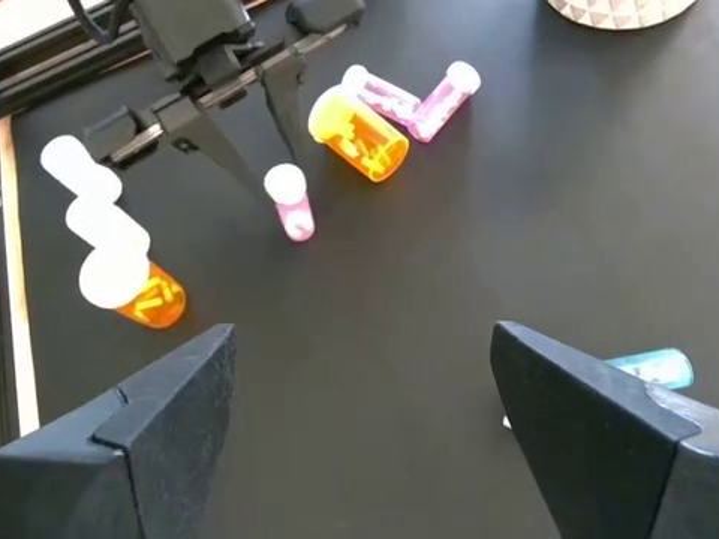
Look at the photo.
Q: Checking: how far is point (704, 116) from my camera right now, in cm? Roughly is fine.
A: 35 centimeters
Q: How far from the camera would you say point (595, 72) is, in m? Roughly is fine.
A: 0.38 meters
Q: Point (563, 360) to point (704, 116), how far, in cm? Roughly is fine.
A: 36 centimeters
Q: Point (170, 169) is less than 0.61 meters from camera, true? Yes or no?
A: Yes
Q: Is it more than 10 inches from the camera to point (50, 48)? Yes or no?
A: Yes
